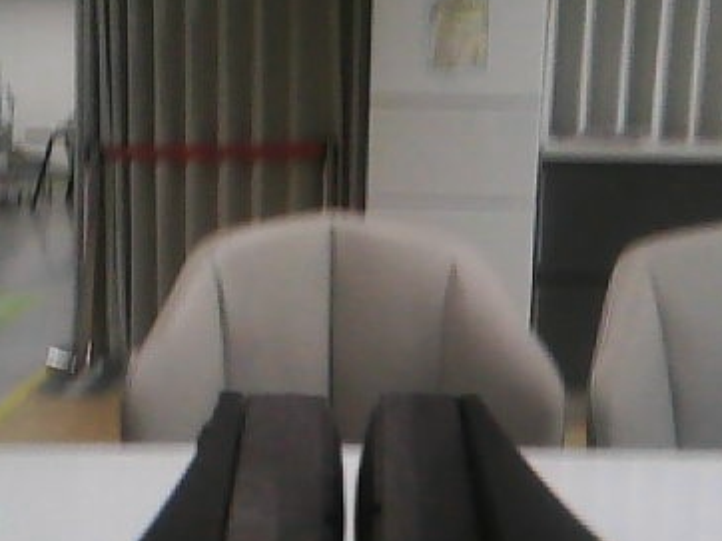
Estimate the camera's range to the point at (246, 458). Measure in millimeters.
99 mm.

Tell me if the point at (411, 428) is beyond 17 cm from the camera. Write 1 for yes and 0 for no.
0

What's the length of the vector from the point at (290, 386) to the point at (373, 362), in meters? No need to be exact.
0.10 m.

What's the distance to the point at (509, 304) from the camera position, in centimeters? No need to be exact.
113 cm.

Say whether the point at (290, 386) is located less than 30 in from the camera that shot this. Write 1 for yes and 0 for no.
0

